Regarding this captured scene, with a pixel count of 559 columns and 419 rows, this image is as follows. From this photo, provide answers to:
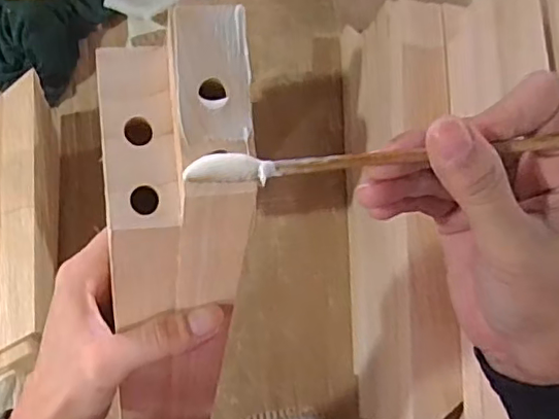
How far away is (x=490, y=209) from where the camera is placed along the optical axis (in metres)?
0.24

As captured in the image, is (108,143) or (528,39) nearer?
(108,143)

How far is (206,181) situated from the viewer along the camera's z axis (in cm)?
22.5

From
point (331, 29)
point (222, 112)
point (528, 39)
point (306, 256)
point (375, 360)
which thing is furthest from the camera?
point (331, 29)

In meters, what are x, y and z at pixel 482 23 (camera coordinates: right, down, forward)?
(0.178, -0.169, 0.580)

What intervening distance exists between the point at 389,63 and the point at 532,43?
14.7cm

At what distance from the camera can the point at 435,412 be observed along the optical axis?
555mm

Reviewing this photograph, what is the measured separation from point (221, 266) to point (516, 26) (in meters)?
0.42

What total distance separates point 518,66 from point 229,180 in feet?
1.33

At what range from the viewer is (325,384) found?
71.1 cm

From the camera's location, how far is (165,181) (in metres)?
0.24

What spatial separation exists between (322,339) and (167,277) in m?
0.49

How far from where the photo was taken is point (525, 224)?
0.815ft

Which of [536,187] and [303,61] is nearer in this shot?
[536,187]

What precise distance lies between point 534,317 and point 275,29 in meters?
0.64

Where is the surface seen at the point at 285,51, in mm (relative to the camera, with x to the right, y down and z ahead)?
(3, -212, 814)

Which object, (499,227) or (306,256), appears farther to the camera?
(306,256)

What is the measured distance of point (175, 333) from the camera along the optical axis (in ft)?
0.89

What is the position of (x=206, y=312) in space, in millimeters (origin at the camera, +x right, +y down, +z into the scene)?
(-35, 49, 277)

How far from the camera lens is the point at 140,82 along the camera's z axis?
0.24 metres

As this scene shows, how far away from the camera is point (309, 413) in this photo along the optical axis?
0.70 metres

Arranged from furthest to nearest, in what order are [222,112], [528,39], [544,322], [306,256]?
[306,256], [528,39], [544,322], [222,112]

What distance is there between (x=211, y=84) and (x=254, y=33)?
2.021 ft
